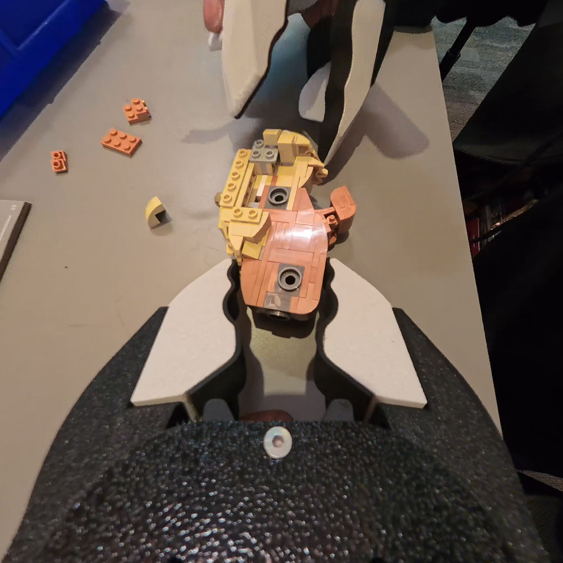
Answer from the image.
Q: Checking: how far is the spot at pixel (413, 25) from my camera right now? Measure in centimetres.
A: The camera sees the spot at pixel (413, 25) at a depth of 24.9 centimetres.
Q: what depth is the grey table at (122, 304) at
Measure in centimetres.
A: The z-distance from the camera to the grey table at (122, 304) is 14.7 centimetres.
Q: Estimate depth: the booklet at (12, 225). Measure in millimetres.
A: Along the camera's viewing axis, the booklet at (12, 225) is 152 millimetres out.
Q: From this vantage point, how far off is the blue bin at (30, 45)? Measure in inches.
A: The distance from the camera to the blue bin at (30, 45) is 6.8 inches.
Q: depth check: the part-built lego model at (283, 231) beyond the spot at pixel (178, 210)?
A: no
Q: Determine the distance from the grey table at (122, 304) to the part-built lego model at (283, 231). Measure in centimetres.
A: Taking depth into account, the grey table at (122, 304) and the part-built lego model at (283, 231) are 11.0 centimetres apart.
